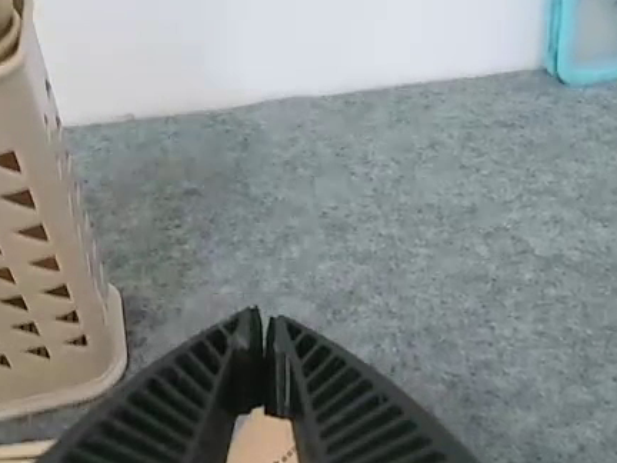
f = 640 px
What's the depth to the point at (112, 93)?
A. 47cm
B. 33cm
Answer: A. 47cm
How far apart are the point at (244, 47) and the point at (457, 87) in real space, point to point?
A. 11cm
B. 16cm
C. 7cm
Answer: B. 16cm
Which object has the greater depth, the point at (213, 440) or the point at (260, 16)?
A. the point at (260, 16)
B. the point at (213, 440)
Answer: A. the point at (260, 16)
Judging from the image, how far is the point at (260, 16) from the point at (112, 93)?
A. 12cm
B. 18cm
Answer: A. 12cm
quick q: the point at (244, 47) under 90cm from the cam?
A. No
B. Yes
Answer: B. Yes
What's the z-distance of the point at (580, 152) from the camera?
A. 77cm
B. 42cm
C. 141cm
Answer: B. 42cm
